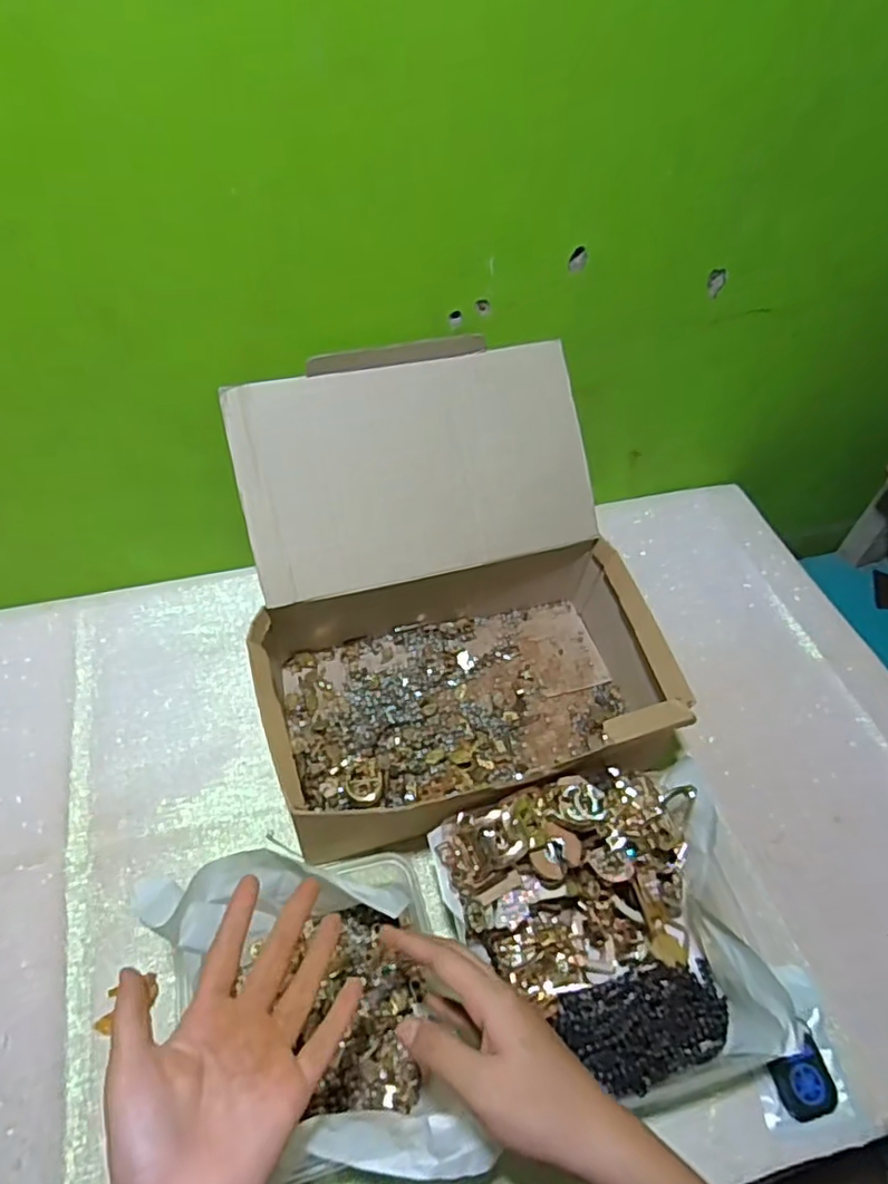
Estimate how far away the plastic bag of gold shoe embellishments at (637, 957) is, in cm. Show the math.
Endpoints: (550, 781), (679, 1103)
True span: about 24.8 cm
Span in the image = sqrt((679 - 550)^2 + (1103 - 781)^2) = 347 px
Focal length: about 680 px
Depth = focal length * true span / span in the image = 680 * 24.8 / 347 = 48.6 cm
